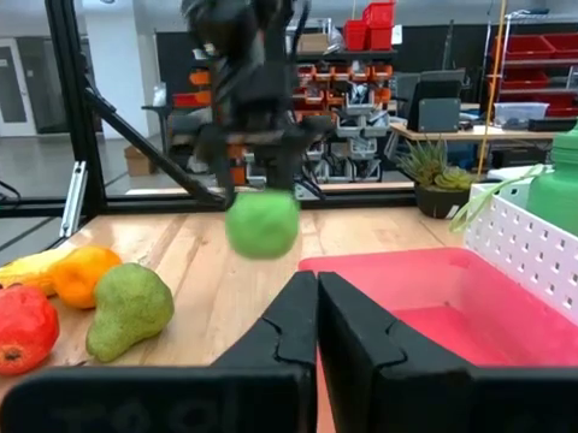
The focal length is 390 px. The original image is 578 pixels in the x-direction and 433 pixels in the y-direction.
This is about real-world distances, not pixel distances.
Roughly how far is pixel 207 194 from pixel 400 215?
375 millimetres

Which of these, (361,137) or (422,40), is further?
(422,40)

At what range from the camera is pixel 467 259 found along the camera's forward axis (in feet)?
1.394

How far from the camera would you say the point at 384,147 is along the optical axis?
2.478 metres

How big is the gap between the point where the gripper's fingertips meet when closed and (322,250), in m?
0.488

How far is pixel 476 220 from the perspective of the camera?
43.2cm

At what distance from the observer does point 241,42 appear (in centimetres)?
37.3

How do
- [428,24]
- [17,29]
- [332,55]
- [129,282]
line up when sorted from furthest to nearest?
[17,29], [428,24], [332,55], [129,282]

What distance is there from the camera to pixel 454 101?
2.149 meters

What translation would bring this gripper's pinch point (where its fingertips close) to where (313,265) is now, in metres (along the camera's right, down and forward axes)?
(0.018, 0.031, 0.289)

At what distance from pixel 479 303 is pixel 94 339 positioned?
38.5 cm

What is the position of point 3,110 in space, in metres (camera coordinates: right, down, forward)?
(-3.361, -1.252, 4.404)

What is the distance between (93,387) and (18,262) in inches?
20.66

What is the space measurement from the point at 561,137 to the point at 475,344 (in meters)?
0.215

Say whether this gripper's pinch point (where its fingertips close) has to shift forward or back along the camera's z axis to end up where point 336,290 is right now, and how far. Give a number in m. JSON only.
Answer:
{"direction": "back", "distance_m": 0.020}

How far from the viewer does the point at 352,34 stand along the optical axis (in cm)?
203.6

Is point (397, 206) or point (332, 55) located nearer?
point (397, 206)

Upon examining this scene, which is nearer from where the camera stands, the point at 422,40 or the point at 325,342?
the point at 325,342

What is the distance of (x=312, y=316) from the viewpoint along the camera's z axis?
0.075 meters

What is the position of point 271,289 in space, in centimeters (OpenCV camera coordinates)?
(-2.2, 9.2, 48.7)

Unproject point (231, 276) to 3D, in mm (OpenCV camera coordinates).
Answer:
(-77, 80, 520)

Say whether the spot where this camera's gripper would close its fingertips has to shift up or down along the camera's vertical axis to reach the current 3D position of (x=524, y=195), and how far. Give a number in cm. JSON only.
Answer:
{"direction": "up", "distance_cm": 4.1}

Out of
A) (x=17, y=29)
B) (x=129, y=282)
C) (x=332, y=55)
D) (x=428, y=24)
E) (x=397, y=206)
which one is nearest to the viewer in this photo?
(x=129, y=282)

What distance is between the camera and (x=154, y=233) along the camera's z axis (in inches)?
26.34

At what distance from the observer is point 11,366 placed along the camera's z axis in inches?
12.83

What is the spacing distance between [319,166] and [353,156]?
205 millimetres

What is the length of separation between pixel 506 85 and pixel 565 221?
389.0cm
